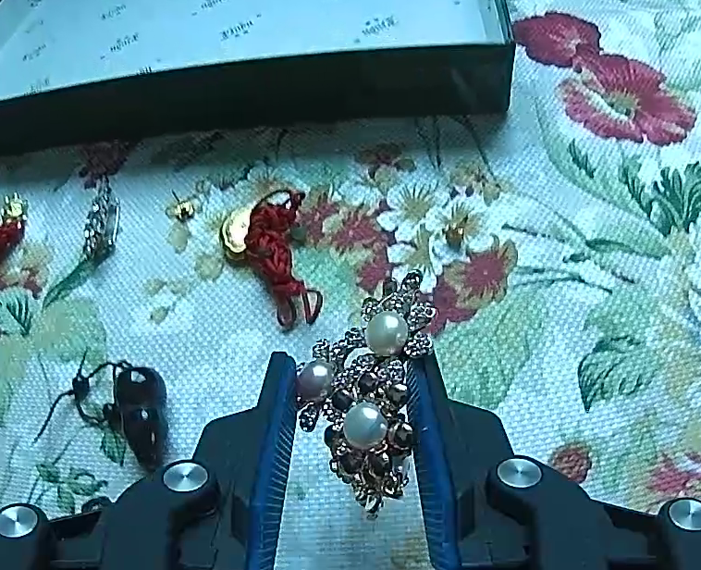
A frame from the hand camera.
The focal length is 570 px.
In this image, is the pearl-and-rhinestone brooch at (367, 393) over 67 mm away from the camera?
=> yes
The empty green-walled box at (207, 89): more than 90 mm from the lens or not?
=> yes
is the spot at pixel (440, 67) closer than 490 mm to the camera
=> yes
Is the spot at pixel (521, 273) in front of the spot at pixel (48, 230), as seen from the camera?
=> yes
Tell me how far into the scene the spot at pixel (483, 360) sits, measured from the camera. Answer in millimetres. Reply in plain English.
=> From the viewpoint of this photo, the spot at pixel (483, 360) is 167 mm away.
